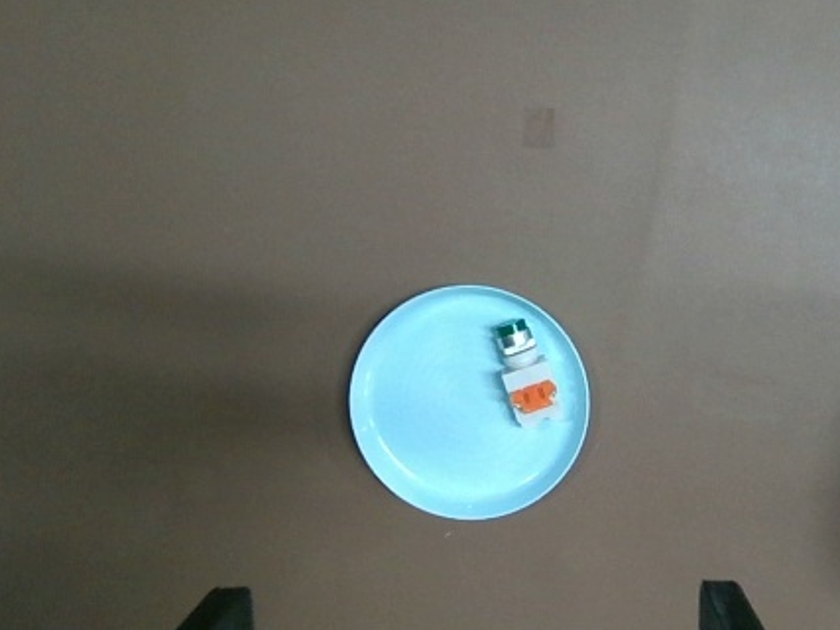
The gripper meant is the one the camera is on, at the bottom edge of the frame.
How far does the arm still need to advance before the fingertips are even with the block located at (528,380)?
Along where the gripper points, the separation between its tips and the block located at (528,380) is 15.9 in.

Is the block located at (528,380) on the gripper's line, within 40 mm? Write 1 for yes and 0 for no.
1

